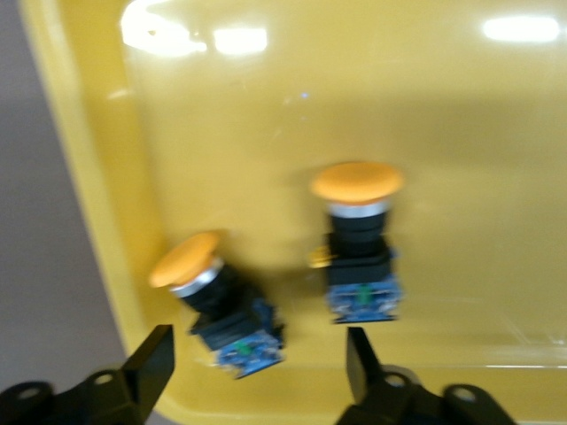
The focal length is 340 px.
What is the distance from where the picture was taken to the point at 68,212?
0.199 meters

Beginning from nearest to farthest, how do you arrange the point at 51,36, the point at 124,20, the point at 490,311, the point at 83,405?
the point at 83,405 < the point at 51,36 < the point at 124,20 < the point at 490,311

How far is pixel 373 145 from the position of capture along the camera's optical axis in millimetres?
171

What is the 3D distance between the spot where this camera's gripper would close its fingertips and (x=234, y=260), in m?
0.053

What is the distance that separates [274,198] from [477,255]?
0.116 m

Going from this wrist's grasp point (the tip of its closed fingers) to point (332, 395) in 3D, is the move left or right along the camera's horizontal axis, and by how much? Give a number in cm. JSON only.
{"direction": "right", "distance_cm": 4.0}

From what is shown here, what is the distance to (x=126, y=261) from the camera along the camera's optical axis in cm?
17.1

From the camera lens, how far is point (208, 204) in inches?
7.43

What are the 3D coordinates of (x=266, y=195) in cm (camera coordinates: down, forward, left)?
(-1.0, 18.4, 1.0)

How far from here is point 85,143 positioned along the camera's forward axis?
0.150m

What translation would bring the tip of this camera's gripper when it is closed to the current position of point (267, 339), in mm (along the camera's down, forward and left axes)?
(8, 21, -1)

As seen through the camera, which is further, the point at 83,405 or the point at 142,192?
the point at 142,192

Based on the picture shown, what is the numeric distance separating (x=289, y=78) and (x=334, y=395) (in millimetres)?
187

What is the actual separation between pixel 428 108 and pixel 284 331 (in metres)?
0.152

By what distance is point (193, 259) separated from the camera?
175mm

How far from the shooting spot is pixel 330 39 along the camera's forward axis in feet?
0.508

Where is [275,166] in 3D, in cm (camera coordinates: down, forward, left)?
(-2.4, 17.8, 0.5)

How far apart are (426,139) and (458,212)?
44mm

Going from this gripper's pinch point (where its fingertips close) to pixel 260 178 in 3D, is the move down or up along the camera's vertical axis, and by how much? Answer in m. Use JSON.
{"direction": "up", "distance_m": 0.078}

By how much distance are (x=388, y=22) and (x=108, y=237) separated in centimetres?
16.4

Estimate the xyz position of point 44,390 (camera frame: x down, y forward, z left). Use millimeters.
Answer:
(54, 103, 73)

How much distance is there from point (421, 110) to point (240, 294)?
134mm

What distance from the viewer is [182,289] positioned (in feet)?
0.570

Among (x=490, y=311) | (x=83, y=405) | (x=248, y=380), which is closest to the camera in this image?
(x=83, y=405)

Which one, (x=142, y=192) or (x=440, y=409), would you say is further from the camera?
(x=142, y=192)

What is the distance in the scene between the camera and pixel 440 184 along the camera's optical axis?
0.577 ft

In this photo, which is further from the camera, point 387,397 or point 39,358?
point 39,358
